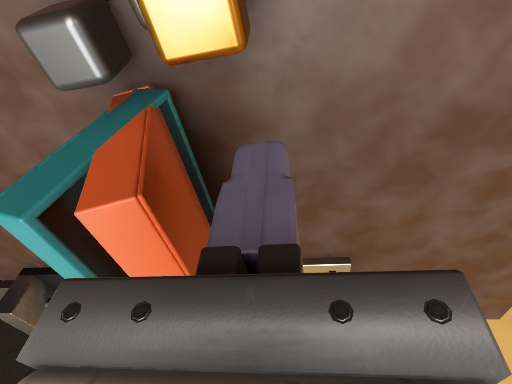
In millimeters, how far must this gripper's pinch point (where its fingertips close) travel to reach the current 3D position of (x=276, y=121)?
137

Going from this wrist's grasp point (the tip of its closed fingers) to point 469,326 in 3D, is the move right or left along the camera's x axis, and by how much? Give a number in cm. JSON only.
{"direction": "right", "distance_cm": 3.4}

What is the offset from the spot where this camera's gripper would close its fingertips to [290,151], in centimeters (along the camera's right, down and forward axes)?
(2.7, -3.1, 14.6)

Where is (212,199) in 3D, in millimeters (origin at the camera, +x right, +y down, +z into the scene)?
(-49, 8, 331)

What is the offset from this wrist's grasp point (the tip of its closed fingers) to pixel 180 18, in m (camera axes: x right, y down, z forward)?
(-0.042, -0.079, 0.015)

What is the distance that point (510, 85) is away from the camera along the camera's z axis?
221 millimetres

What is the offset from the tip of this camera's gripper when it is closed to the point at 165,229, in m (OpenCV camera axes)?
(-0.054, 0.027, 0.029)

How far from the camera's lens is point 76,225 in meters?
0.20

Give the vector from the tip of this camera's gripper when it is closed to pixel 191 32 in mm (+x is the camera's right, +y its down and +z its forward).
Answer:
(-38, -74, 20)

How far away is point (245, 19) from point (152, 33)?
0.05 metres

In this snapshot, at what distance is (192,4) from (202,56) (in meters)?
0.02

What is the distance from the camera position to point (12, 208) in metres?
0.15

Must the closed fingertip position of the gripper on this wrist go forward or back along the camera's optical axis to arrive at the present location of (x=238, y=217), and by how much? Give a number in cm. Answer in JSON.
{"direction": "back", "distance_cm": 4.1}

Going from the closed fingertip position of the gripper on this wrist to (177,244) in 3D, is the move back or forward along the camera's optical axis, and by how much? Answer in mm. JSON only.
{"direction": "forward", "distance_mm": 45}

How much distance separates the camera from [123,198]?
139 mm

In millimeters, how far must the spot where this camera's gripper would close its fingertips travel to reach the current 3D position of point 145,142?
83

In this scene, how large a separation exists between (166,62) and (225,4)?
0.04m

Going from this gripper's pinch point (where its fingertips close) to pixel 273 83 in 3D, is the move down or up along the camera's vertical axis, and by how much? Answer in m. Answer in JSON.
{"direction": "up", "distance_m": 0.078}

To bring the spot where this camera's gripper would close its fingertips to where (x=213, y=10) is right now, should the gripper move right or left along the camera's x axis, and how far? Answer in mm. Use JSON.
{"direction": "left", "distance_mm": 25}

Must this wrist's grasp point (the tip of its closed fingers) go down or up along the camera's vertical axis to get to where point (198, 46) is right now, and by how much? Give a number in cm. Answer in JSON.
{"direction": "up", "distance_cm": 7.0}
